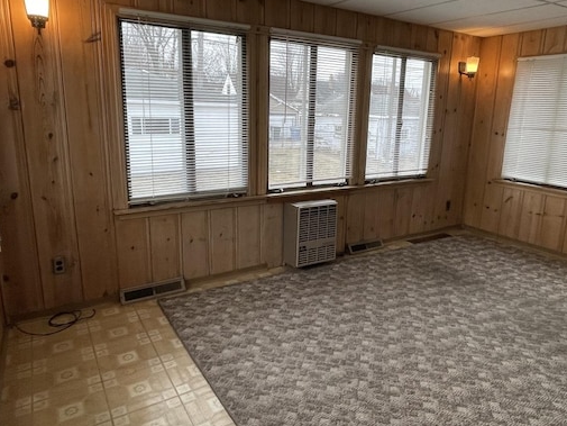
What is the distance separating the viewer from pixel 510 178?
4.64 m

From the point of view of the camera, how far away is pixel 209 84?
3.18m

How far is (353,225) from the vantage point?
4.33 metres

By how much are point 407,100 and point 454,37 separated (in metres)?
1.03

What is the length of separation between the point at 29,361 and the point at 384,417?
208cm

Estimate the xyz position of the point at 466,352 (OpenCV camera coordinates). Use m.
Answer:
(1.19, 0.90, 2.53)

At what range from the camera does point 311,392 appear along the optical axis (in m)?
2.18

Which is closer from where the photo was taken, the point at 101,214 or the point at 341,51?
the point at 101,214

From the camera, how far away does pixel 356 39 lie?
376cm

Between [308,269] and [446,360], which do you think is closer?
[446,360]

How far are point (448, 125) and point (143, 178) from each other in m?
3.61

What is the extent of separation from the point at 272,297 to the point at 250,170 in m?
1.12

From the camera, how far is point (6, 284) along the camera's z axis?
111 inches

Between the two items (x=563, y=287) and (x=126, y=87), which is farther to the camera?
(x=563, y=287)

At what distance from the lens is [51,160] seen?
279 cm

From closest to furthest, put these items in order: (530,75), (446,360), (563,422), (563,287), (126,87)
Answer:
(563,422)
(446,360)
(126,87)
(563,287)
(530,75)

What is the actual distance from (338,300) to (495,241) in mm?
2673

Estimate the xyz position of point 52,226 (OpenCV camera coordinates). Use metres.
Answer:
(-1.63, 0.09, 2.88)

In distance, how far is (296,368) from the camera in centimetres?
239

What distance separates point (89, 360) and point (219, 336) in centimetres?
78

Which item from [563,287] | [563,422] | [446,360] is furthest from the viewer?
[563,287]

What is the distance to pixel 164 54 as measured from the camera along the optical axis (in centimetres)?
297

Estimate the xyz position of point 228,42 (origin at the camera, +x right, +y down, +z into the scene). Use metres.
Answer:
(-0.44, -1.39, 3.18)
